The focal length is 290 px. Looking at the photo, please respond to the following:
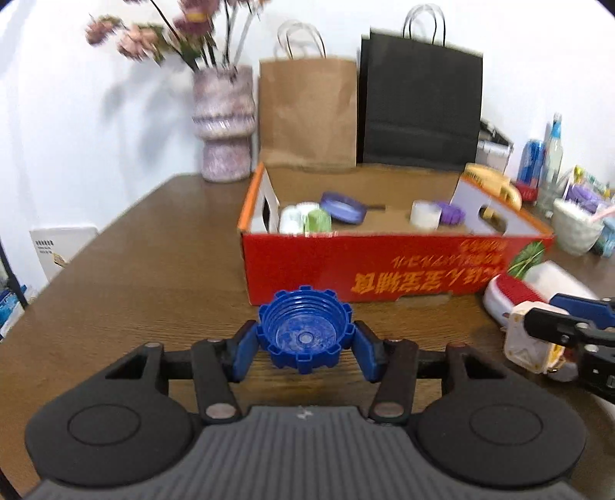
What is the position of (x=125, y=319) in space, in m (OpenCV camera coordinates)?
(-0.161, 0.056, 0.216)

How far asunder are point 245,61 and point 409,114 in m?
0.373

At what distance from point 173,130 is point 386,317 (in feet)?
2.143

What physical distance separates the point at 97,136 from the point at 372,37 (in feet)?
2.418

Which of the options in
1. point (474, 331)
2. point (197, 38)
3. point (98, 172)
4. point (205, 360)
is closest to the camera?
point (205, 360)

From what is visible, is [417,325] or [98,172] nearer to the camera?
[417,325]

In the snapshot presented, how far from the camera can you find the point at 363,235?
20.8cm

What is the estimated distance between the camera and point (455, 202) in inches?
16.95

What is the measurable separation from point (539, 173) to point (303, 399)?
809 mm

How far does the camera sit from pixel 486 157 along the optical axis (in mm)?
521

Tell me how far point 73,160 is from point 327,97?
75.7 centimetres

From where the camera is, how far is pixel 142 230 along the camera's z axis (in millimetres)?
367

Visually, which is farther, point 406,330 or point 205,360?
point 406,330

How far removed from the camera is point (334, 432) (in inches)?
2.08

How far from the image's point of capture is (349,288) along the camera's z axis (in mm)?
236

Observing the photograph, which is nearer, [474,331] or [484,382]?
[484,382]

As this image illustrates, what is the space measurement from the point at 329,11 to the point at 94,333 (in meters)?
0.705

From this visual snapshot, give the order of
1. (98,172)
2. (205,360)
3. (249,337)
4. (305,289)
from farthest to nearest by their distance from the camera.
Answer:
(98,172)
(305,289)
(249,337)
(205,360)

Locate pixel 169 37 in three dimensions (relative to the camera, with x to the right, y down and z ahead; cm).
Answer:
(-26.8, -43.0, 39.2)

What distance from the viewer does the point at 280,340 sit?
145 millimetres

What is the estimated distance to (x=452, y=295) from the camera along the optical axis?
0.837ft

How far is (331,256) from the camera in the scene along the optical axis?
0.708 ft

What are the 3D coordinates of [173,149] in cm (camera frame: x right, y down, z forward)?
(-33.2, -26.9, 63.2)
